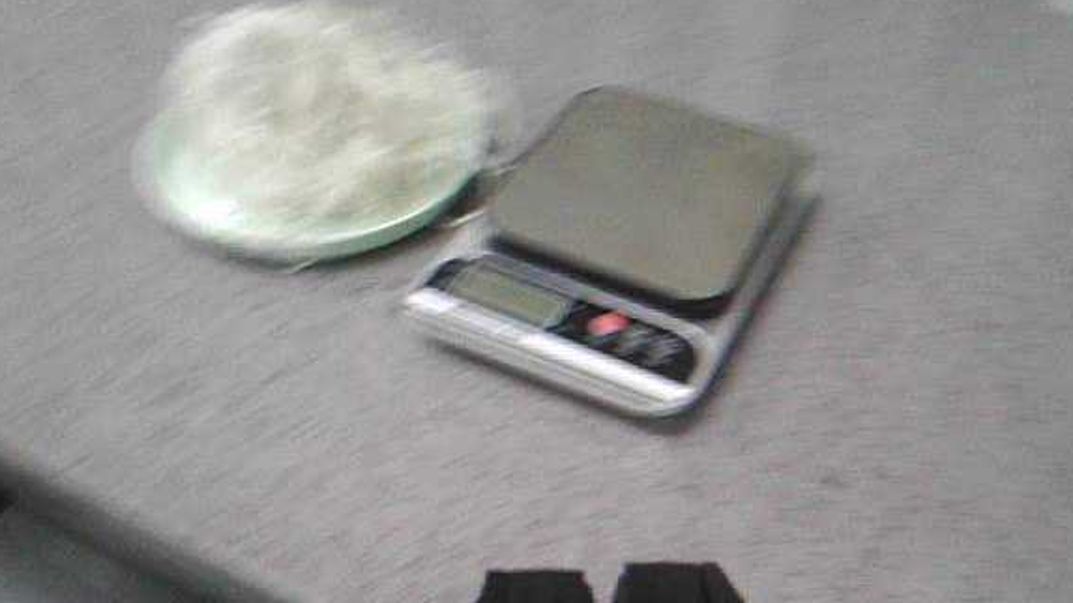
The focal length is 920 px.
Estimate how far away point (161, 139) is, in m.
0.51
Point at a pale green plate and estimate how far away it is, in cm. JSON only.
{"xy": [173, 184], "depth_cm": 49.5}
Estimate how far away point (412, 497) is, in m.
0.39
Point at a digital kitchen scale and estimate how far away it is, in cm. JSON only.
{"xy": [615, 266], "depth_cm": 43.4}
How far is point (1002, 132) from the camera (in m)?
0.58
